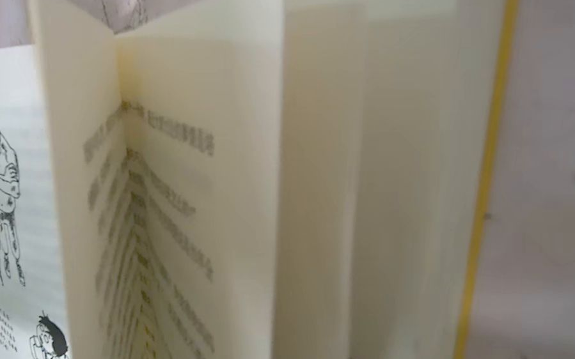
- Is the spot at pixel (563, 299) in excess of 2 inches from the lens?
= Yes.
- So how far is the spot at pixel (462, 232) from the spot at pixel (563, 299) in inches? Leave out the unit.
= 0.7
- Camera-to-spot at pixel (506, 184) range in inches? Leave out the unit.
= 3.6
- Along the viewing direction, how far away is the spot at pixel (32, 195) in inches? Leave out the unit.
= 6.1
